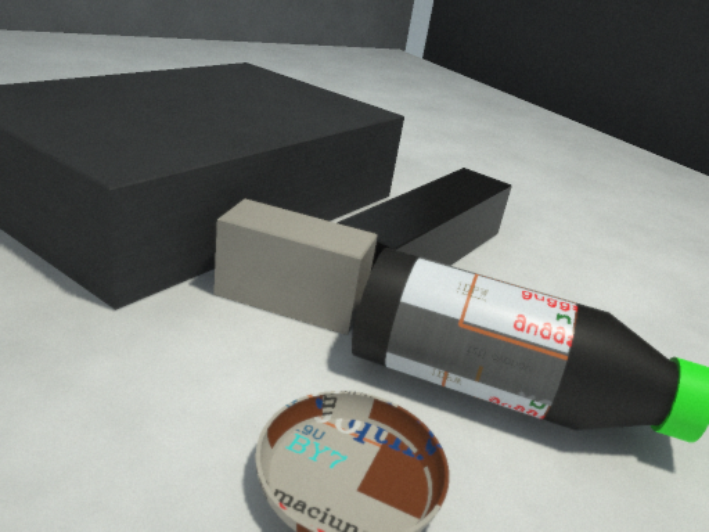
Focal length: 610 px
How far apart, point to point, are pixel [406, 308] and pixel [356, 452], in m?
0.06 metres
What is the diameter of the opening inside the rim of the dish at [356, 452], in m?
0.06 metres
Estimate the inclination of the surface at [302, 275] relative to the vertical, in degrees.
0°
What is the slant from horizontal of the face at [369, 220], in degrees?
0°
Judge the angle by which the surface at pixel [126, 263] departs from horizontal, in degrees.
90°
